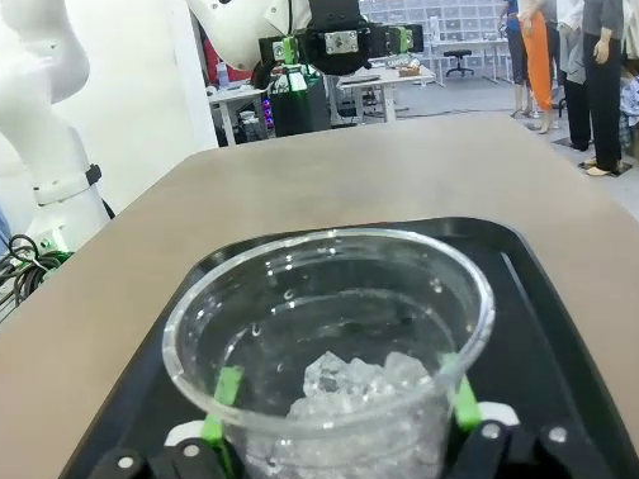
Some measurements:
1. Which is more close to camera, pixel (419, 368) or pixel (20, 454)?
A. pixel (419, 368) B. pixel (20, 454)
A. pixel (419, 368)
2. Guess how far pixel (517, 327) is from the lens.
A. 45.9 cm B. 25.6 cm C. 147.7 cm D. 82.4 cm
B. 25.6 cm
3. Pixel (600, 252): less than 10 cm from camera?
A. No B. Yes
A. No
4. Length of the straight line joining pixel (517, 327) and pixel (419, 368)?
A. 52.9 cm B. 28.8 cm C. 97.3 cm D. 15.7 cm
D. 15.7 cm
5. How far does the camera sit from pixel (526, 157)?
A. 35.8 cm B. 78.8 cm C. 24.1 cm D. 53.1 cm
D. 53.1 cm
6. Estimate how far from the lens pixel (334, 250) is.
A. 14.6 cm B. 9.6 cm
A. 14.6 cm
